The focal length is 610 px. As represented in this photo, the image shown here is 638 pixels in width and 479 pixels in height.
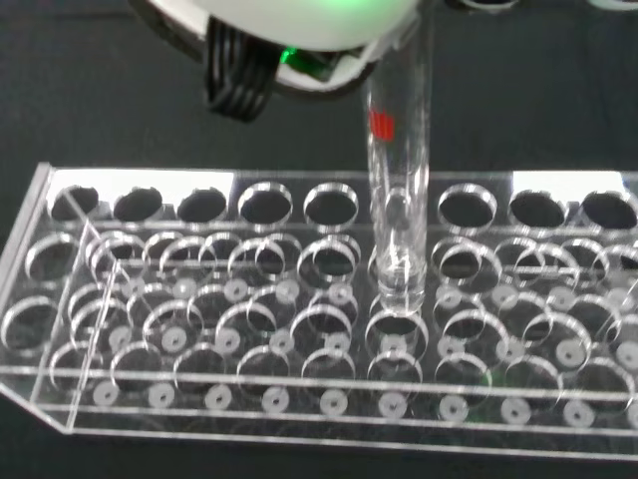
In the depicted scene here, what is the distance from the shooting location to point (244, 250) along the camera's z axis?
22.3cm

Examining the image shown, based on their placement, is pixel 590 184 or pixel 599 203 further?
pixel 599 203

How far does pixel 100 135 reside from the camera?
343 mm

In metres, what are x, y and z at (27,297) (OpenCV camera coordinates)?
(-0.102, 0.020, 0.213)

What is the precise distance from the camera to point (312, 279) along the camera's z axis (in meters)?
0.22

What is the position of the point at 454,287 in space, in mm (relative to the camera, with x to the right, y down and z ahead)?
(46, 17, 214)

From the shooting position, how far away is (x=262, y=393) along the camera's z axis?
0.828ft

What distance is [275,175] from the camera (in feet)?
0.74

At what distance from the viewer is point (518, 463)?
0.23 meters

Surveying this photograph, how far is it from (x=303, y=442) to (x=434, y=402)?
0.05 metres

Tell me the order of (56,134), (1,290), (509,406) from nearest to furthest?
(1,290) < (509,406) < (56,134)

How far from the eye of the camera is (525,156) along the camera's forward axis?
12.28 inches

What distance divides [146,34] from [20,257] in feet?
0.72

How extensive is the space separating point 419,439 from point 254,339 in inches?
3.01

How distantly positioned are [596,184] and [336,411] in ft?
0.43

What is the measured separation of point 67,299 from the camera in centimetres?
22.4

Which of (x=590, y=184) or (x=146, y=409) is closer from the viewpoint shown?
(x=590, y=184)
